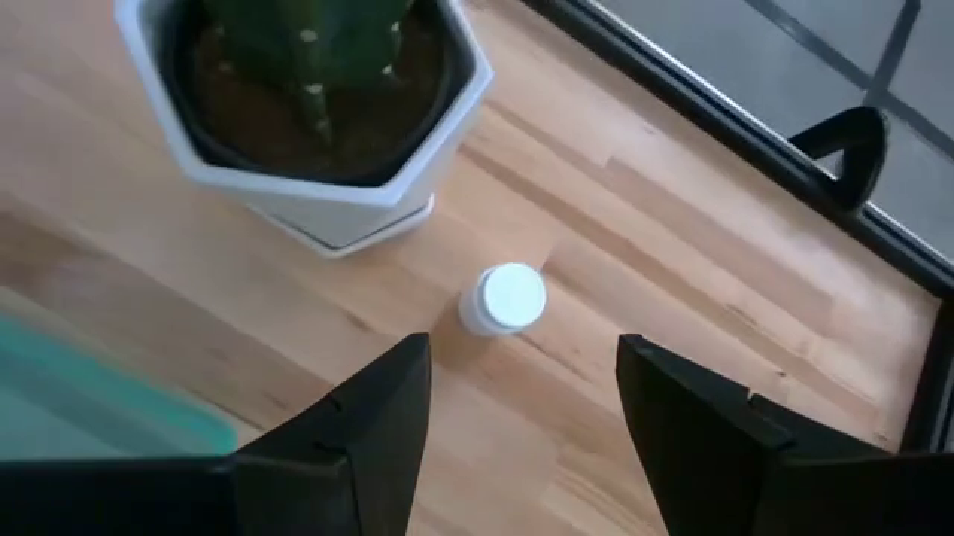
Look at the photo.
pointing at the plant pot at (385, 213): required horizontal and vertical move
(A) right: 0.053 meters; up: 0.006 meters
(B) left: 0.053 meters; up: 0.006 meters
B
Please estimate how far the bottle lies ahead of the gripper tips along its pointing axis.
(A) 0.143 meters
(B) 0.098 meters
A
The bottle sideways from the fingers: how far (metres)?
Left: 0.003 meters.
Estimate depth: the plant pot.
(A) 0.047 meters
(B) 0.098 meters
(C) 0.202 meters
C
